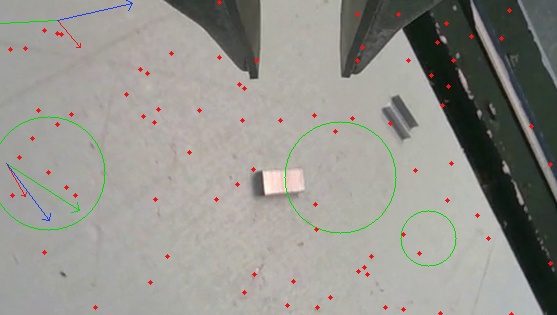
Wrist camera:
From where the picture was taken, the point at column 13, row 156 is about 8.6 inches away.
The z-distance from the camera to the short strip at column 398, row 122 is 13.9 inches.
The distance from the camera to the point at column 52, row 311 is 8.7 inches.
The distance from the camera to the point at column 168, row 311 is 9.8 inches.
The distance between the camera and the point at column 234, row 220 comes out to 10.8 inches.
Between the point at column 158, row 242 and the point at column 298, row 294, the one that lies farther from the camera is the point at column 298, row 294.
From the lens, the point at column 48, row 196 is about 8.9 inches away.
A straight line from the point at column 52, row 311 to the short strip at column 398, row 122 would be 9.0 inches long.
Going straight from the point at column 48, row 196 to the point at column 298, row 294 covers 5.3 inches.
